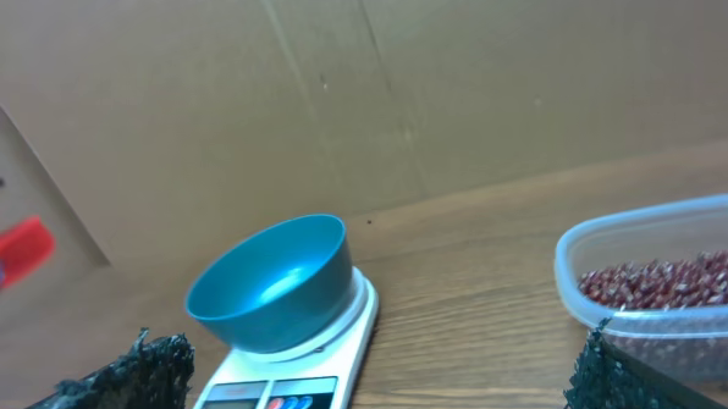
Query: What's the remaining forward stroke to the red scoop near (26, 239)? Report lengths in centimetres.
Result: Close to 17.3 centimetres.
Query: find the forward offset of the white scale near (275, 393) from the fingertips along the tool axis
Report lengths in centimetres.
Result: Roughly 17.4 centimetres ahead of the tips.
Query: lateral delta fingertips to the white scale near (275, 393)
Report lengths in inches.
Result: Should be 3.9 inches left.
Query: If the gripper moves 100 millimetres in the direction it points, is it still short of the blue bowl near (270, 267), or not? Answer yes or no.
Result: yes
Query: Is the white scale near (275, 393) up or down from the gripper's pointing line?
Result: You'd move down.
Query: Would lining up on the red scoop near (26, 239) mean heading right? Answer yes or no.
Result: no
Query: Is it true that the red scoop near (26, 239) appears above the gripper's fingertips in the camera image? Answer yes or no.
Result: Yes.
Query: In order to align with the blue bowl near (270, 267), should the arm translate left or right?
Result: Left, as far as I can tell.
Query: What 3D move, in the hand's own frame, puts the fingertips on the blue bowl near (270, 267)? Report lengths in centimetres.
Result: You'd move 13.9 centimetres left, 17.9 centimetres down and 32.1 centimetres forward.
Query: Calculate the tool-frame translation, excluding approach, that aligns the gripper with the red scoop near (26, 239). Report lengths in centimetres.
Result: The alignment correction needed for the red scoop near (26, 239) in the gripper's own frame is 25.9 centimetres left and 6.3 centimetres down.
